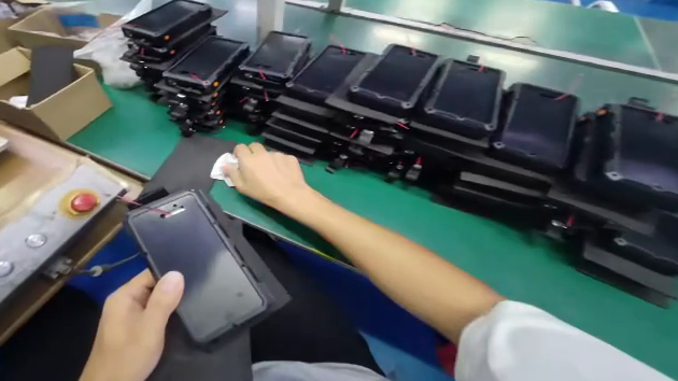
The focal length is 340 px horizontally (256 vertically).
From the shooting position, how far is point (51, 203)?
384mm

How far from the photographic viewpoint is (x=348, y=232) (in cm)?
44.0

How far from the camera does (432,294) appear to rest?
0.404m

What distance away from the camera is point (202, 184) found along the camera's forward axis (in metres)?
0.524

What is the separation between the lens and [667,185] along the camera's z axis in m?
0.460

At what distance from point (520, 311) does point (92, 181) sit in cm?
50.3

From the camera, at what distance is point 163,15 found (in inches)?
17.48

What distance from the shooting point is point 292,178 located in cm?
48.3

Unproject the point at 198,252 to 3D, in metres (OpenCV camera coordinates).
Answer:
(-0.131, 0.078, 0.322)

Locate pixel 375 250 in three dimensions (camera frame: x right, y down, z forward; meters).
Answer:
(0.033, 0.082, 0.427)

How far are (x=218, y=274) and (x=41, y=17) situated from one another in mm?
817

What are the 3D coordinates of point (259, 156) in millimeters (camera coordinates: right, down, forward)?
(-116, -63, 494)

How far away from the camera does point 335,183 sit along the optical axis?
0.612 m

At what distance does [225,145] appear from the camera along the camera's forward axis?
1.944 feet
